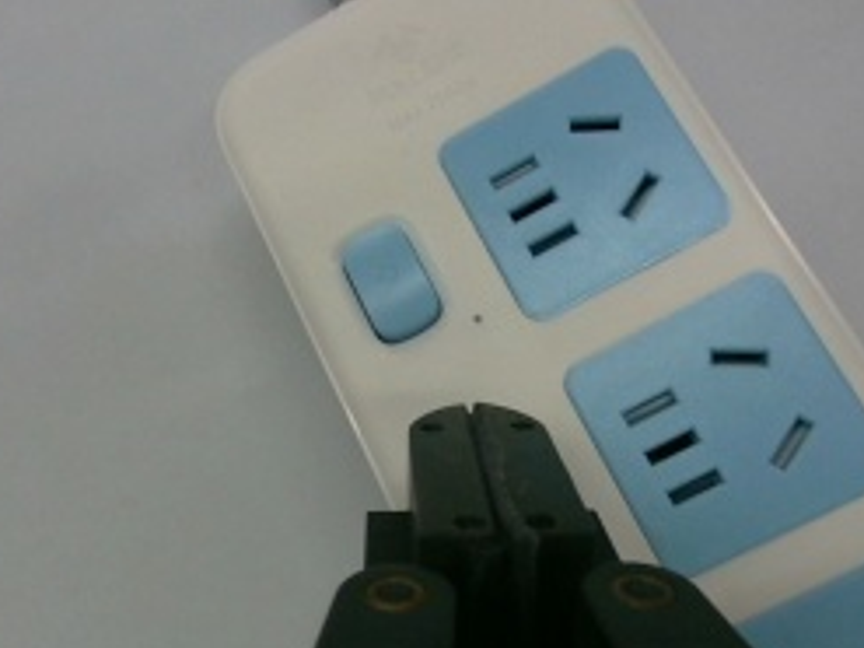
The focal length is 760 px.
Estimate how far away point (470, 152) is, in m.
0.121
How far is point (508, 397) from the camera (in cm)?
11.3
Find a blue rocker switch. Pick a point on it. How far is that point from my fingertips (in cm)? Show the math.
Where the fingertips would meet: at (474, 467), depth ≈ 11.4 cm
Blue rocker switch: at (393, 278), depth ≈ 11.8 cm
Ahead = object depth - fingertip depth = 11.8 - 11.4 = 0.4 cm
Right of the fingertips ≈ -1.2 cm
Down from the fingertips ≈ -2.9 cm
Straight-line distance = √(ahead² + right² + down²) = √(0.4² + (-1.2)² + (-2.9)²) = 3.2 cm
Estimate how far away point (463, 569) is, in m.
0.076
